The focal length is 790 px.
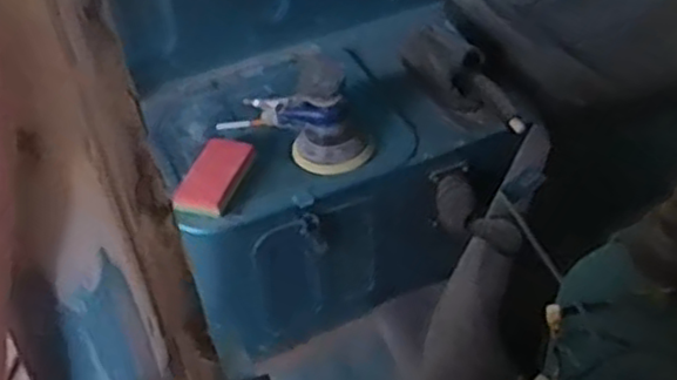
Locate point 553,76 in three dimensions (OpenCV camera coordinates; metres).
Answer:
(0.294, -0.155, 1.089)

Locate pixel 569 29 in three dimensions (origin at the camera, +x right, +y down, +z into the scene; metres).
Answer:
(0.346, -0.240, 1.191)

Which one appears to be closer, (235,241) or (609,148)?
(235,241)

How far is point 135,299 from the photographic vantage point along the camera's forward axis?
0.19m

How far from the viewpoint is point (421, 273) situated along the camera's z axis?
4.113 feet

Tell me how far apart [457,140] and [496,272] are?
0.20 meters

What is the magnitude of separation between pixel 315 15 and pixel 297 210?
41.4 cm

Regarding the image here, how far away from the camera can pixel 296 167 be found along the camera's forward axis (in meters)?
1.15

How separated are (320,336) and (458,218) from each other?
302 mm

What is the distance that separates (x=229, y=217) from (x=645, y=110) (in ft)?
2.07

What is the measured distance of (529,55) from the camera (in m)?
1.11

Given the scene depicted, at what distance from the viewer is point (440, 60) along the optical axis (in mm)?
1165

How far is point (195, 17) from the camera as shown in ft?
4.11

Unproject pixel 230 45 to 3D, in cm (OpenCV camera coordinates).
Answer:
(-18.0, -24.2, 131.2)

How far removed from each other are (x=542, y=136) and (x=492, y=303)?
0.810 feet

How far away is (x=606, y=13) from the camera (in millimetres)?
1222

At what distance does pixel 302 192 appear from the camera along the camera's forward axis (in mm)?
1102

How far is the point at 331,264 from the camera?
1.18 metres

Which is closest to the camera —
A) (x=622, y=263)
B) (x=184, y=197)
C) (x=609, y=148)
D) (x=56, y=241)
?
(x=56, y=241)

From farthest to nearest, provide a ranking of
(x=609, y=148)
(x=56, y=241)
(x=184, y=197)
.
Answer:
(x=609, y=148) → (x=184, y=197) → (x=56, y=241)

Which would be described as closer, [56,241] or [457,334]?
[56,241]

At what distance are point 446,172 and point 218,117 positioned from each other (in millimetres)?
373
